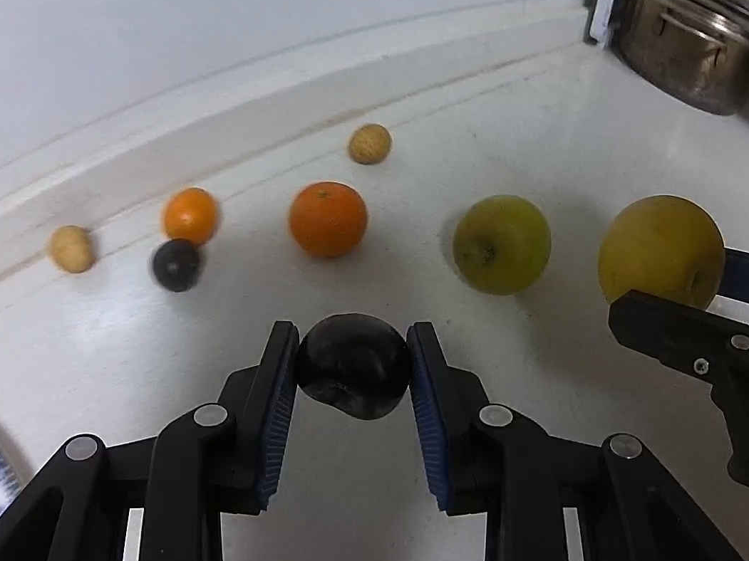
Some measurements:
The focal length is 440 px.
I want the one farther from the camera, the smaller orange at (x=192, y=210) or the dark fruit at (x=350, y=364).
the smaller orange
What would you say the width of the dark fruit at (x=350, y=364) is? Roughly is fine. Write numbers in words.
thirty millimetres
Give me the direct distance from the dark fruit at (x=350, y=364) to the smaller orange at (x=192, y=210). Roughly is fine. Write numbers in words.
one hundred fifty-two millimetres
